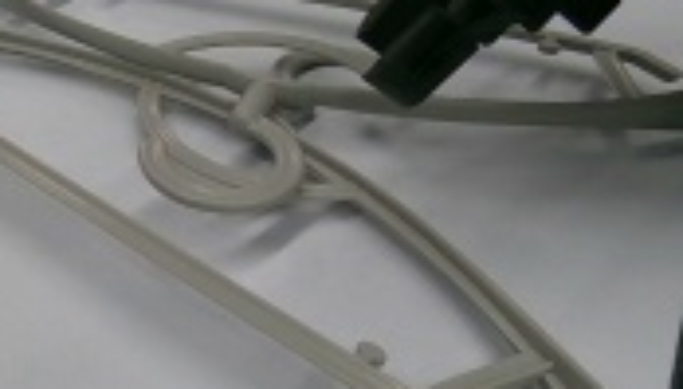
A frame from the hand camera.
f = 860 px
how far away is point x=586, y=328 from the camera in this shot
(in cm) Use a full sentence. The estimated depth of point x=586, y=328 from the camera is 31.1 cm.
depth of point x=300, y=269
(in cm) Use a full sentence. Seen from the camera, point x=300, y=269 lies at a depth of 32.0 cm.
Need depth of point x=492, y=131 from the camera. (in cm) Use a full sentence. Relative to the camera, point x=492, y=131 sits at a depth of 40.0 cm.
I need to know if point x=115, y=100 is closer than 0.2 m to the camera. no
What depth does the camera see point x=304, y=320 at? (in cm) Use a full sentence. Point x=304, y=320 has a depth from the camera of 30.0 cm.
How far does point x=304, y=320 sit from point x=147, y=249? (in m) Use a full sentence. Point x=147, y=249 and point x=304, y=320 are 0.061 m apart.
